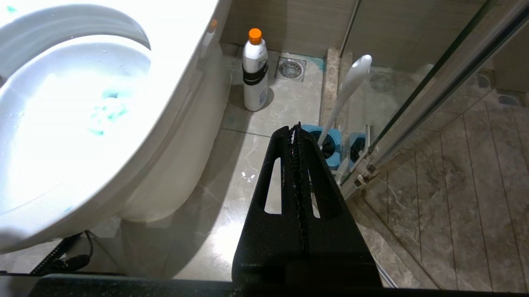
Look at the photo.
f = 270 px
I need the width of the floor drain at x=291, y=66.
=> 9.6 centimeters
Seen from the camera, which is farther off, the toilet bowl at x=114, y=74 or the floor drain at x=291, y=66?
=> The floor drain
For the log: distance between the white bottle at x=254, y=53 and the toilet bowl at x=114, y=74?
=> 32.1 centimeters
